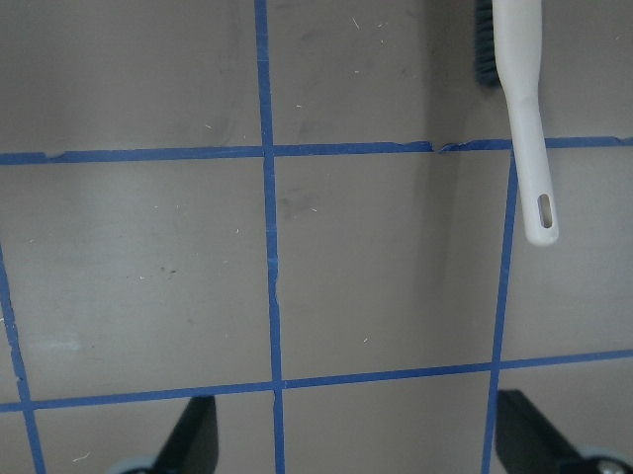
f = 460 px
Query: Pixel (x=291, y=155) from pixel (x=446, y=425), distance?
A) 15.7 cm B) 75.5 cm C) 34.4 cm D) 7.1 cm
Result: C
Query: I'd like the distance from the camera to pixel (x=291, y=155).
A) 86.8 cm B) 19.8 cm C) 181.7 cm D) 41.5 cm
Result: D
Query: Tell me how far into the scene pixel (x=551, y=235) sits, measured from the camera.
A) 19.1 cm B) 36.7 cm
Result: B
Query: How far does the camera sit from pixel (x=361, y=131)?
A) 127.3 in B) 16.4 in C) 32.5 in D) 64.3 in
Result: B
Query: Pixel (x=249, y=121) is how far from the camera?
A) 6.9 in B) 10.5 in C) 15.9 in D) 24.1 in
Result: C
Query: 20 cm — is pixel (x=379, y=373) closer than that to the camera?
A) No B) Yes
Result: A
